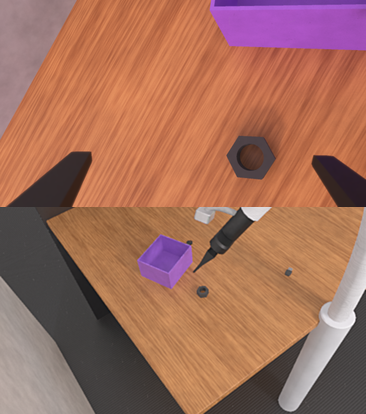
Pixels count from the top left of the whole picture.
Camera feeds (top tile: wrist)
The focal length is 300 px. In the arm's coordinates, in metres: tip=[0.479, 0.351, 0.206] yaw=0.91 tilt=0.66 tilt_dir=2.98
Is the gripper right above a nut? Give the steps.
Nut: pixel (237, 163)
Where the gripper would land if lowered straight down: (246, 156)
Gap right in the image ~ -0.005 m
Gap up in the image ~ -0.005 m
Image right, in the arm's axes = (cos(yaw), sin(yaw)) = (cos(0.91), sin(0.91)) = (0.614, 0.790)
Image up, in the arm's axes = (-sin(yaw), cos(yaw)) = (-0.790, 0.614)
Move = gap right * image right + gap up * image up = -0.005 * (0.614, 0.790) + (-0.005) * (-0.790, 0.614) = (0.001, -0.007) m
New position = tip + move = (0.479, 0.351) + (0.001, -0.007) = (0.480, 0.344) m
Length of the move = sqrt(0.001**2 + (-0.007)**2) = 0.007 m
Lined up (within 0.02 m)? 0.007 < 0.02, so yes
